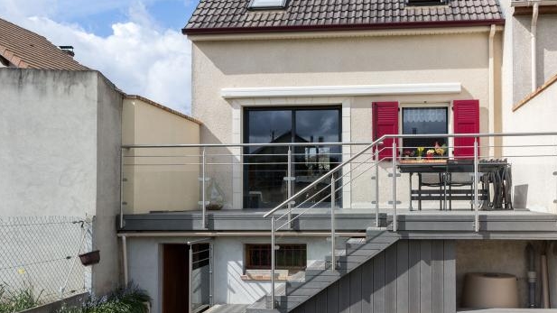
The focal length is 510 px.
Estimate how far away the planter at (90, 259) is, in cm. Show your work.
Edge pixels: (79, 261), (100, 255)
Physical span: about 30.8 cm
Span in pixels = sqrt((100 - 79)^2 + (261 - 255)^2) = 22 px
Depth = focal length * physical span / span in pixels = 510 * 30.8 / 22 = 714.0 cm
